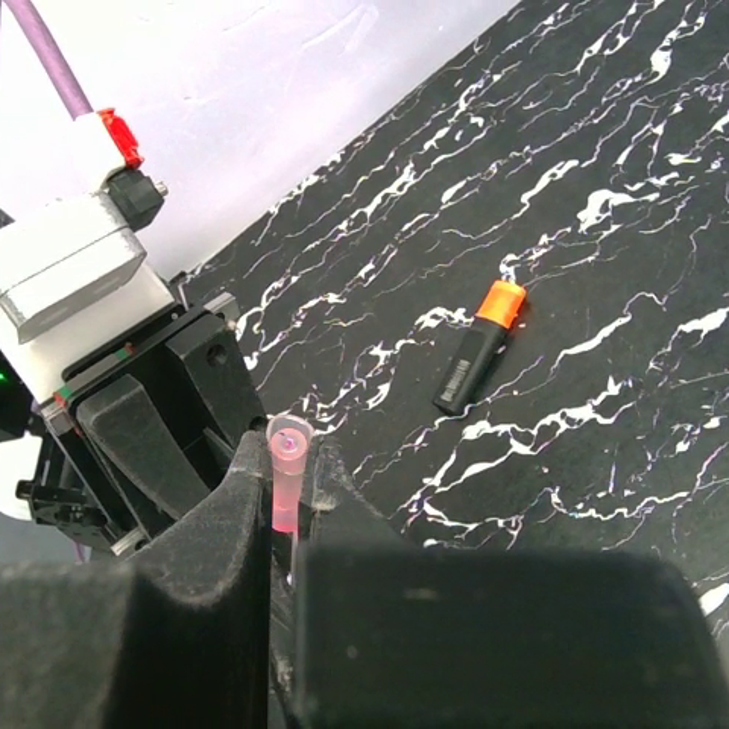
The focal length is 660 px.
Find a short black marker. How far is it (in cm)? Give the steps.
Position in the image: (492, 322)
Edge pixels: (442, 411), (515, 284)
Size in pixels = √((515 - 442)² + (411 - 284)²) = 146 px
Real size ≈ 10.7 cm
Depth = focal length × real size / size in pixels = 660 × 10.7 / 146 = 48.4 cm
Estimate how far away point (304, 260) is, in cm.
63.6
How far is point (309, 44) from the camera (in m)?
0.634
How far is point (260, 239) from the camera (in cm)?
68.4
